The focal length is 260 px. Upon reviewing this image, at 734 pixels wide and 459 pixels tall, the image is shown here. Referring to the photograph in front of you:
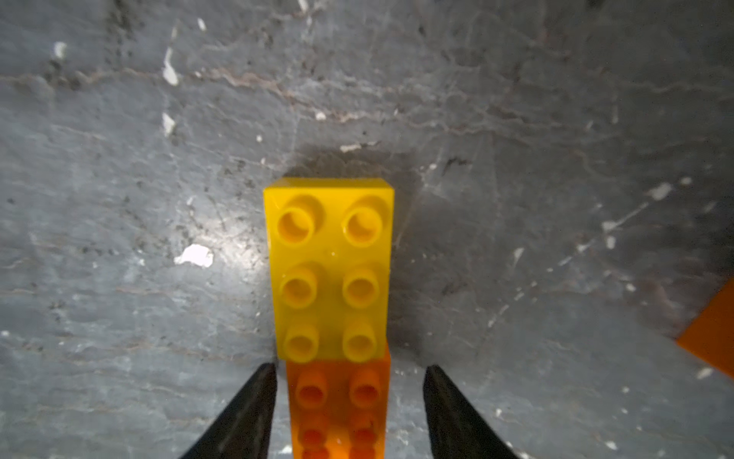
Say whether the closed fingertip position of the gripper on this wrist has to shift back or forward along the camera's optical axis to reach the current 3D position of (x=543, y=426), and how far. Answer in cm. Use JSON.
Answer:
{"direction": "forward", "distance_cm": 1.9}

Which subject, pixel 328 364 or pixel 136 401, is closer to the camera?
pixel 328 364

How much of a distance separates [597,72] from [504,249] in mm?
53

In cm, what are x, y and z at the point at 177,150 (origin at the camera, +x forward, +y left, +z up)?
(7.6, 5.3, 2.2)

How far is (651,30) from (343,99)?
0.284 feet

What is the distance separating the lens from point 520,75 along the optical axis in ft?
0.239

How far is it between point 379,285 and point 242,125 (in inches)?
2.29

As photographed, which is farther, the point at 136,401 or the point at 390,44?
the point at 136,401

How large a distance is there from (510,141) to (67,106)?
0.420 feet

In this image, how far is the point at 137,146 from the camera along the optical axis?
0.248ft

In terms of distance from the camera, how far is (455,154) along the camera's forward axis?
7.9cm

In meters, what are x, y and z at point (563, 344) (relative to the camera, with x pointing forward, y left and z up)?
(0.101, -0.083, -0.042)

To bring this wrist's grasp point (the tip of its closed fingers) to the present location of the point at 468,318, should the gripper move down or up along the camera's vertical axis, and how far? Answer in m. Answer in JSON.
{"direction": "up", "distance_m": 0.020}

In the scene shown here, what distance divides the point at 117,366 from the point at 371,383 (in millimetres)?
98

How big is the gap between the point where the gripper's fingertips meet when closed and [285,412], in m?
0.038

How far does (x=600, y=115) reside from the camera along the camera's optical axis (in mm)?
77

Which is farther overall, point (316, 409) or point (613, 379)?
point (613, 379)

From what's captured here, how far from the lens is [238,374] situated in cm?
10.1

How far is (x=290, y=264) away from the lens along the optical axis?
6.7 centimetres

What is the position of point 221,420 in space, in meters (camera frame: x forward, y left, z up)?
(0.067, 0.035, -0.046)

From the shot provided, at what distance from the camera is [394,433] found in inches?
4.45

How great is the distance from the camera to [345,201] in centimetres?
6.3

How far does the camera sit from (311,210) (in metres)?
0.062

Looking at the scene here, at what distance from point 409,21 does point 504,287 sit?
0.279 ft

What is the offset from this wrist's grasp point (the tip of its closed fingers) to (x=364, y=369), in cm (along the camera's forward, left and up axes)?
(-1.6, -0.2, 1.0)
